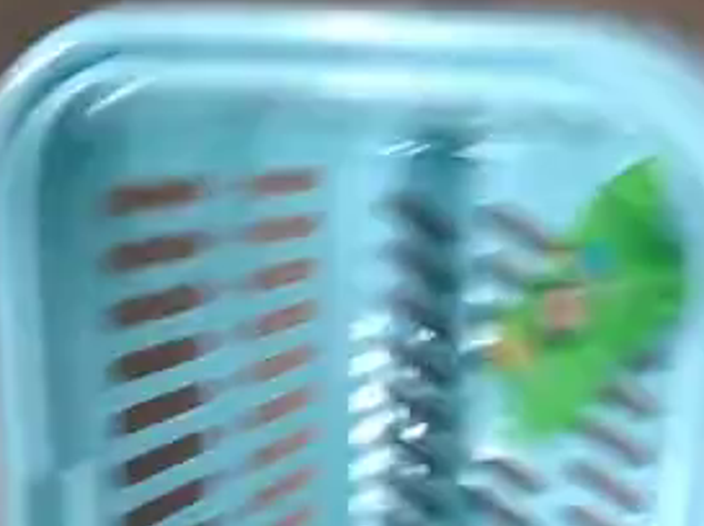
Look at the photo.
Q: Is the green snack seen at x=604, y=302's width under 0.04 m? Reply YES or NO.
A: NO
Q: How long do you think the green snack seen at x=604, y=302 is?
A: 0.11 m
